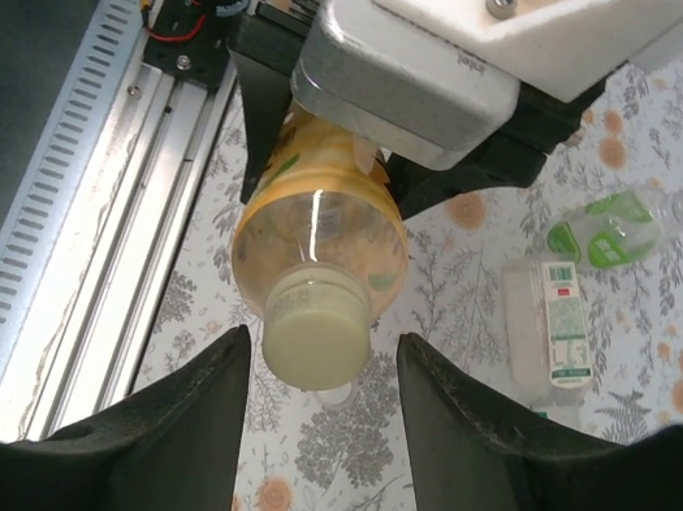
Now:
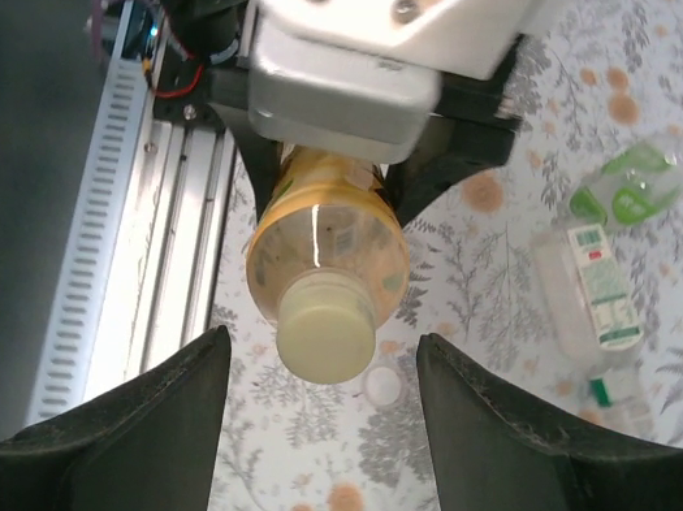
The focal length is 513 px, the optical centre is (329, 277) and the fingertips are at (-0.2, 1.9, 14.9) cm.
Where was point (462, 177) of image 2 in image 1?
[473, 188]
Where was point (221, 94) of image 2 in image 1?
[248, 43]
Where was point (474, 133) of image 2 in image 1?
[506, 148]
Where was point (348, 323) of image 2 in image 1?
[349, 333]
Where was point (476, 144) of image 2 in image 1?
[506, 161]
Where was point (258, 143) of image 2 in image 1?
[268, 108]
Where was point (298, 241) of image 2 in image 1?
[299, 226]
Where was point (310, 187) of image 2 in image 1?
[321, 169]
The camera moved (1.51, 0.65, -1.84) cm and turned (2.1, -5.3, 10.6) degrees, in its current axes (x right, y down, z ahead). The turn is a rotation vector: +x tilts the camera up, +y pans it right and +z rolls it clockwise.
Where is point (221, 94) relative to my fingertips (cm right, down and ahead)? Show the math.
Match in image 1: (248, 43)
Lens distortion: small
With the camera's turn undone = (248, 43) rotated by (-2.1, 5.3, -10.6) degrees = (258, 82)
Disparity in x = 258 - 221 = 37 px
Pixels from centre = 258 - 329 = -71 px
Depth = (focal length * move right - pixels from centre * move ahead) / disparity = (513 * 1.51 - (-71) * (-1.84)) / 37 = (774.63 - 130.64) / 37 = 643.99 / 37 = 17.4 cm
Right of the camera = (x - centre x) * depth / focal length = (221 - 329) * 17.4 / 513 = -3.7 cm
Down from the camera = (y - centre y) * depth / focal length = (94 - 277) * 17.4 / 513 = -6.2 cm
From the fingertips = (right, down, depth) - fingertips = (-3.7, -6.2, 17.4) - (-0.2, 1.9, 14.9) = (-3.5, -8.1, 2.5) cm
Between the fingers? no
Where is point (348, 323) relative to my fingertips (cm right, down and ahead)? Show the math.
Match in image 1: (349, 333)
Lens distortion: small
With the camera's turn undone = (349, 333) rotated by (-2.1, 5.3, -10.6) degrees = (409, 343)
Disparity in x = 409 - 348 = 61 px
Pixels from centre = 409 - 329 = 80 px
Depth = (focal length * move right - pixels from centre * move ahead) / disparity = (513 * 1.51 - 80 * (-1.84)) / 61 = (774.63 - (-147.2)) / 61 = 921.83 / 61 = 15.1 cm
Right of the camera = (x - centre x) * depth / focal length = (348 - 329) * 15.1 / 513 = 0.6 cm
Down from the camera = (y - centre y) * depth / focal length = (323 - 277) * 15.1 / 513 = 1.4 cm
From the fingertips = (right, down, depth) - fingertips = (0.6, 1.4, 15.1) - (-0.2, 1.9, 14.9) = (0.8, -0.5, 0.2) cm
Between the fingers? maybe
